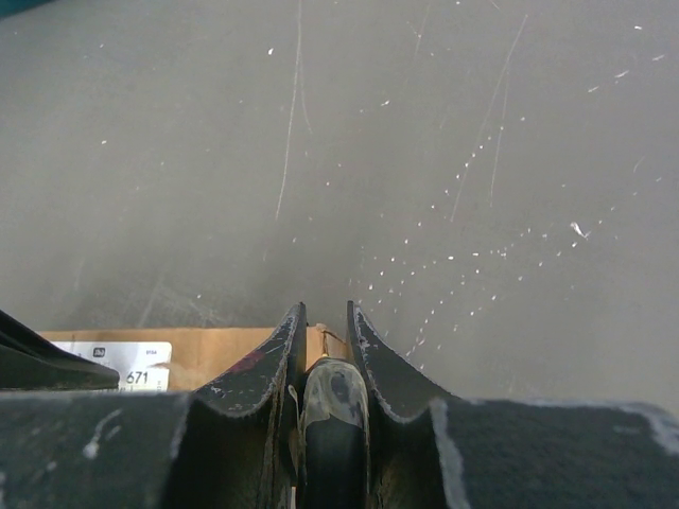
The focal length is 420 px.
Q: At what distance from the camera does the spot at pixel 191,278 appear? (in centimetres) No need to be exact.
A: I'd say 30 cm.
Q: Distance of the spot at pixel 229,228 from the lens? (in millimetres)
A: It's about 306 mm away.
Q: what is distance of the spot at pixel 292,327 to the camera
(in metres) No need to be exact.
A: Close to 0.12 m.
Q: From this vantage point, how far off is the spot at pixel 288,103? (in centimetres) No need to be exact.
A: It's 33 cm away.
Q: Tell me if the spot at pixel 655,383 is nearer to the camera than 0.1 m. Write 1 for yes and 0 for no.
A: 0
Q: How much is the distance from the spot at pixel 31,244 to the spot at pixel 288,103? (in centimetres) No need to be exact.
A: Best guess: 24 cm.
